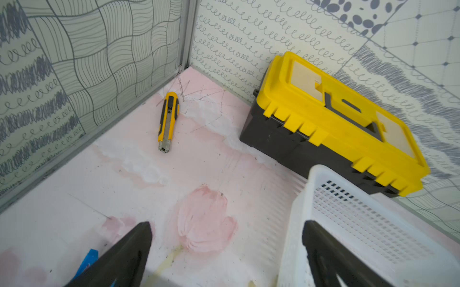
If the image were mistakenly rotated a full 360 degrees, which side of centre would the yellow-and-black toolbox seen at (336, 112) land on, right or left?
Right.
To get the yellow-and-black toolbox seen at (336, 112) more centred, should the arm rotate the camera a bit right?
Yes.
